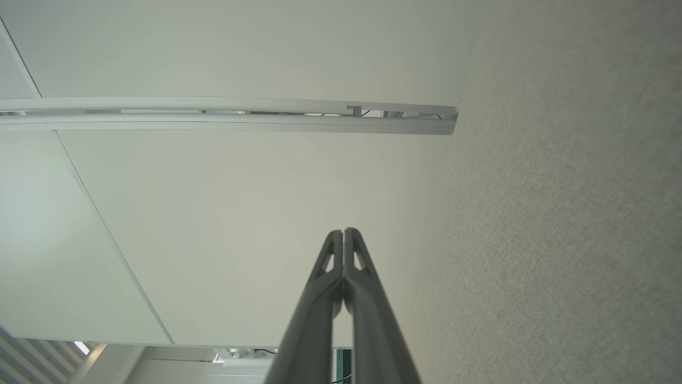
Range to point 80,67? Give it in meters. 0.581 m
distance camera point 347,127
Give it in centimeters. 64.2 cm
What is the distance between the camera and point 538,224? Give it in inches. 6.6 in
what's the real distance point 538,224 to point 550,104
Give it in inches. 3.0 in
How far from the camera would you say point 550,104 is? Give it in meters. 0.160 m
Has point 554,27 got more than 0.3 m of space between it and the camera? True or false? False
